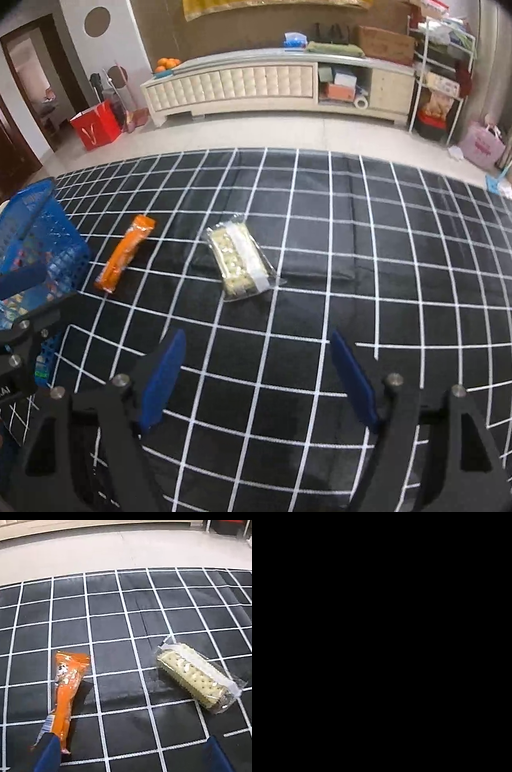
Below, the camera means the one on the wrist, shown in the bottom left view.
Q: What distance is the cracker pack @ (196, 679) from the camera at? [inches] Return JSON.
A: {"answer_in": 10}
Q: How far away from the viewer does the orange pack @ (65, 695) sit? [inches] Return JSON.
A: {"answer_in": 9}
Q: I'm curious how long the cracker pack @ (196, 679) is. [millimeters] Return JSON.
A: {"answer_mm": 99}
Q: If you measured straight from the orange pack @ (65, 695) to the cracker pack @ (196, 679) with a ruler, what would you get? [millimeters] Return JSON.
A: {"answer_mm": 129}
